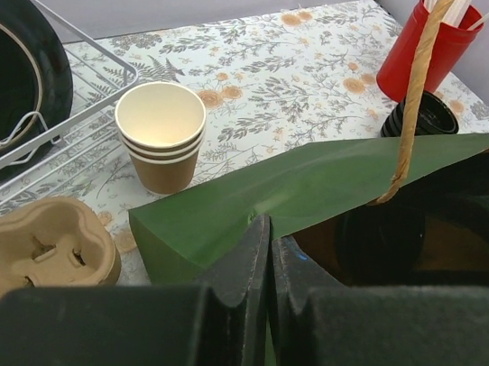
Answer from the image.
Input: To put the red straw cup at (454,41) on the opposite side of the tan cup at (159,115) in the camera's view, should it be moved left or right?
Output: Left
Input: If a sheet slid horizontally across the camera's lens and covered the red straw cup at (454,41) before the tan cup at (159,115), which side did it come in from, left or right?
Output: Right
